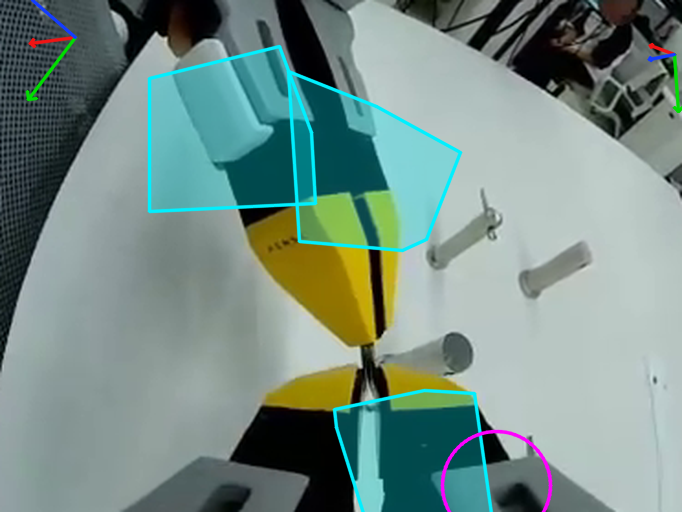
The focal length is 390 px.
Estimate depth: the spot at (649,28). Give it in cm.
344.9 cm.
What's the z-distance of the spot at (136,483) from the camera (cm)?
14.2 cm.
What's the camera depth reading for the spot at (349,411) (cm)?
8.7 cm.
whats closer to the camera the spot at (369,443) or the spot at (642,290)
The spot at (369,443).
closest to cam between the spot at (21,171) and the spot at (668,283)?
The spot at (21,171).
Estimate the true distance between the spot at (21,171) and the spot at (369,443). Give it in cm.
25.7 cm.
